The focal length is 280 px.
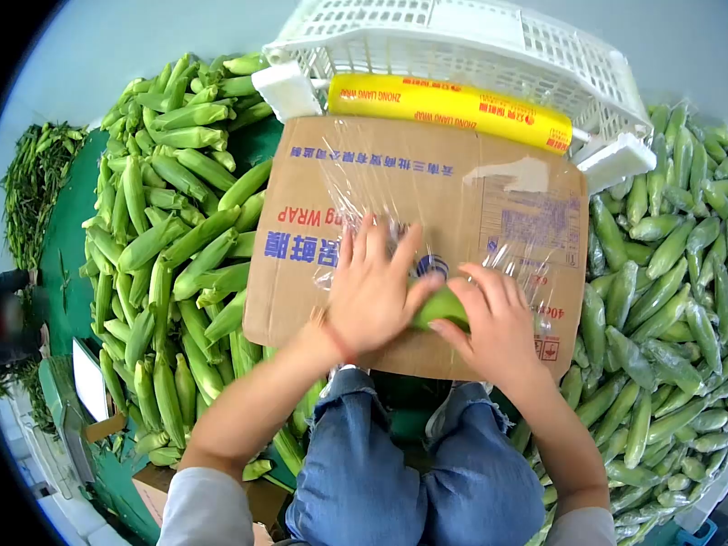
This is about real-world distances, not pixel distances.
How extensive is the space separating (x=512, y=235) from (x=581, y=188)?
0.166 metres

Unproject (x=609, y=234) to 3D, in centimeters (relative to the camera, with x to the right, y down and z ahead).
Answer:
(53.6, -8.8, 43.8)

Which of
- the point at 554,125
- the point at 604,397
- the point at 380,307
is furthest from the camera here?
the point at 604,397

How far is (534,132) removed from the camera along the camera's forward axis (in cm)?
35.2

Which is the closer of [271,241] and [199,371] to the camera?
[271,241]

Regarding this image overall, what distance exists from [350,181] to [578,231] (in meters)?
0.348

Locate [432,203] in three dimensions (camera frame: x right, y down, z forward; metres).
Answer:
(0.089, -0.092, 0.355)

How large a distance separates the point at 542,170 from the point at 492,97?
5.67 inches

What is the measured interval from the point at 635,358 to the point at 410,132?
64.2 centimetres

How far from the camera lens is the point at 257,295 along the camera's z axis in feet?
1.187

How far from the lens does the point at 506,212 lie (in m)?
0.342

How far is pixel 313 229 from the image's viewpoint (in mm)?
366

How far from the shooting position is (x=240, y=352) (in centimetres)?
52.4

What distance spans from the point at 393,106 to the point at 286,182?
20.8cm

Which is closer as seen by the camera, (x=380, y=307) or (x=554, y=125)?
(x=380, y=307)

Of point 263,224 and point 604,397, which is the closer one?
point 263,224

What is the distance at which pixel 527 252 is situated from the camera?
33.8cm

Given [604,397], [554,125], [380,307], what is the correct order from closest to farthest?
[380,307], [554,125], [604,397]

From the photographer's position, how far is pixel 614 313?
40.9 cm

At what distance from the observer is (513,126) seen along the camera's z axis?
1.178 feet

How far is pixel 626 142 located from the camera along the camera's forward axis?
21.1 cm

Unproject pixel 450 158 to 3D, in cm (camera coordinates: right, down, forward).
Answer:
(11.7, -16.1, 35.6)

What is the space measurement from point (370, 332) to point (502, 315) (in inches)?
4.95
